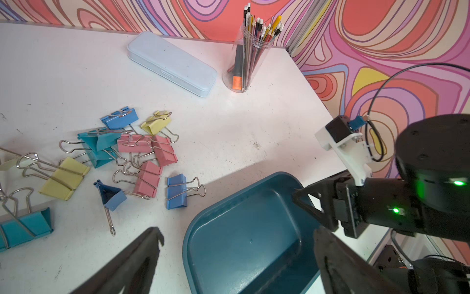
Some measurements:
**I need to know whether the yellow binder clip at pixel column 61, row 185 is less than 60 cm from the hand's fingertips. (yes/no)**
yes

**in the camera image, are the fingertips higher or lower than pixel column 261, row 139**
lower

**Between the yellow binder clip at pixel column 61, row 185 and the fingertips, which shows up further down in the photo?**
the fingertips

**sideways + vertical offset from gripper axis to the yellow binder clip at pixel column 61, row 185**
left: 24.4 cm; down: 6.3 cm

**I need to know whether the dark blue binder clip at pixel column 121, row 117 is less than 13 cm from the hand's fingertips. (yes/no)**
no

